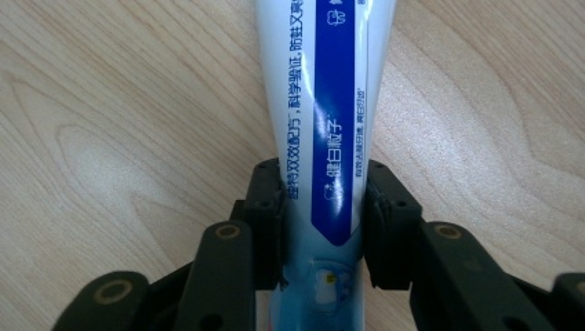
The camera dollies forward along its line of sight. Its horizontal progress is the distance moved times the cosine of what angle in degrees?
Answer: 84 deg
